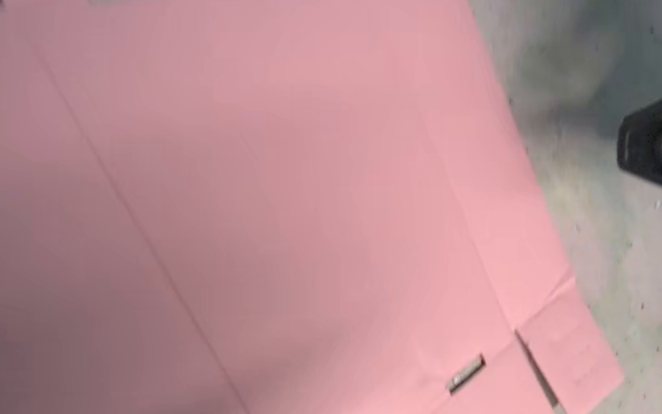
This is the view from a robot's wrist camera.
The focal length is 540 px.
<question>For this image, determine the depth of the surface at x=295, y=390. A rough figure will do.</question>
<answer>Close to 169mm.</answer>
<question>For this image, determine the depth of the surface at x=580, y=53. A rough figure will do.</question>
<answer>Close to 246mm.</answer>
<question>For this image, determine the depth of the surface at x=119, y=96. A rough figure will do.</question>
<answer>Close to 167mm.</answer>
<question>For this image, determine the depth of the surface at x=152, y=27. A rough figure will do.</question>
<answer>Close to 174mm.</answer>
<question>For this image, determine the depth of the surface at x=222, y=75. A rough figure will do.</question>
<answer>Close to 179mm.</answer>
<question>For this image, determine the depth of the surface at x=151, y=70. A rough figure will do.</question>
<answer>Close to 172mm.</answer>
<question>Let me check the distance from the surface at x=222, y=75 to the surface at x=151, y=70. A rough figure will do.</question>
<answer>It's about 19mm.</answer>
